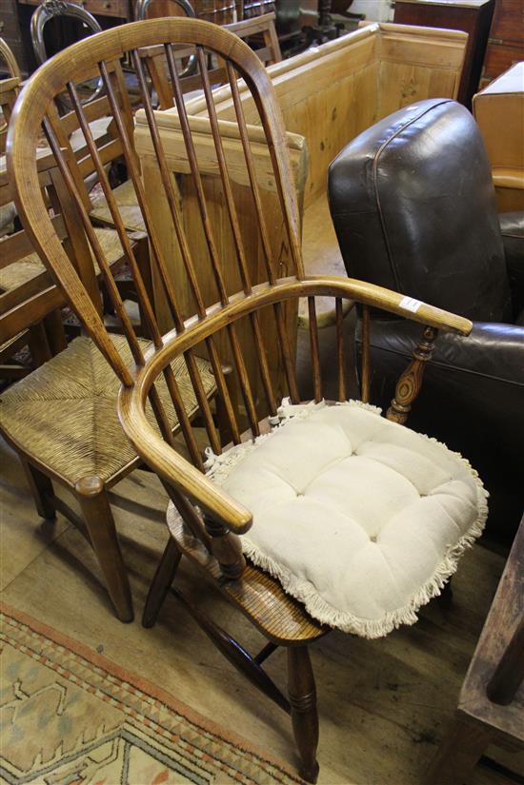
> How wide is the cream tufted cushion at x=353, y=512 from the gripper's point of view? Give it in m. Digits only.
0.39
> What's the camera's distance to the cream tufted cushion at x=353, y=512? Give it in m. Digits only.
1.30
